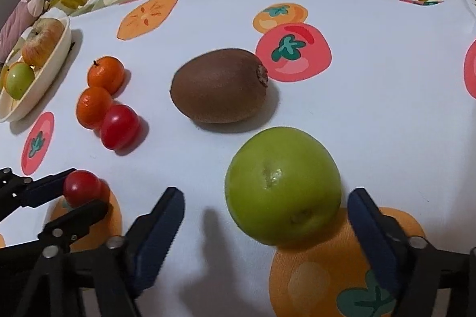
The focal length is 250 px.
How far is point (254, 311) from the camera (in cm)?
10.6
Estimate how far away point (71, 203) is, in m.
0.14
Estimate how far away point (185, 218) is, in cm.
13.8
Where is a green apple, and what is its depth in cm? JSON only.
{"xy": [282, 185], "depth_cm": 9.0}
